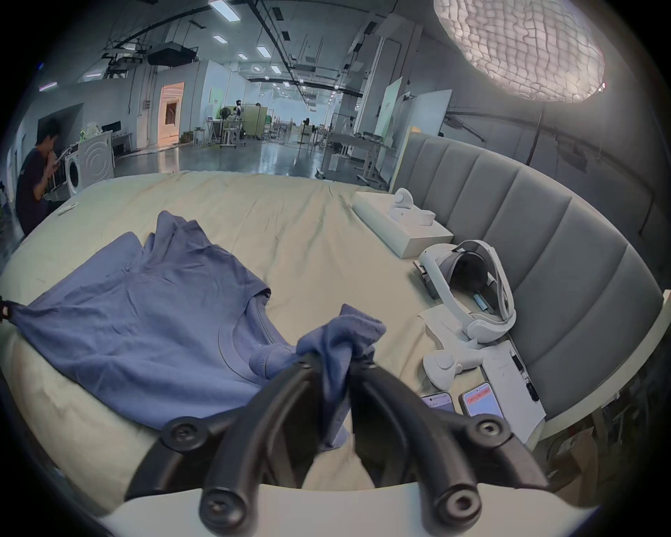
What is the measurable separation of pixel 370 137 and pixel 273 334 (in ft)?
11.653

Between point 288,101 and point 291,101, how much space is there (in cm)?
11.4

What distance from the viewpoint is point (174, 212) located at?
433mm

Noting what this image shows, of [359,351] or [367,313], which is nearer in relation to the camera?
[359,351]

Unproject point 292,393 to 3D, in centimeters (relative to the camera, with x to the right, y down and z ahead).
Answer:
(-1.7, 4.8, 6.7)

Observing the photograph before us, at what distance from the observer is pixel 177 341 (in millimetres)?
197

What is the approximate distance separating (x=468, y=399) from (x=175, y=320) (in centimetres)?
44.4

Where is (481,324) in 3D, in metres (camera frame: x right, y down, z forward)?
(0.259, 0.098, 0.284)

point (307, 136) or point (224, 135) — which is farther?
point (307, 136)

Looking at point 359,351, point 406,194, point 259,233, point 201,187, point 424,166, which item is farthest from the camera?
point 424,166

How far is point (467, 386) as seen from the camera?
0.239 meters

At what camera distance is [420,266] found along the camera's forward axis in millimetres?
419

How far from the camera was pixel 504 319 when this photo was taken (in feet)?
0.930

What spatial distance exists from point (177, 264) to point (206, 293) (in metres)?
0.098

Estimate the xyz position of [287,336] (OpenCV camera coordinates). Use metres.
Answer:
(-0.067, 0.093, 0.260)

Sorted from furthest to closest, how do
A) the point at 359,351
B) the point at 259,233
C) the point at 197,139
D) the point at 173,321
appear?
1. the point at 197,139
2. the point at 259,233
3. the point at 173,321
4. the point at 359,351

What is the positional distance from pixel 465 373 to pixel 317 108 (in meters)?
7.333

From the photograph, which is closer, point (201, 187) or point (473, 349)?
point (473, 349)

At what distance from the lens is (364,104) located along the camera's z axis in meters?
4.231

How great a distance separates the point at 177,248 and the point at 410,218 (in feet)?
1.909

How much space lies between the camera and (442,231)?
54.7 centimetres

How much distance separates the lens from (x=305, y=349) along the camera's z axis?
0.340ft

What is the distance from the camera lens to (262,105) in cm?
464.7
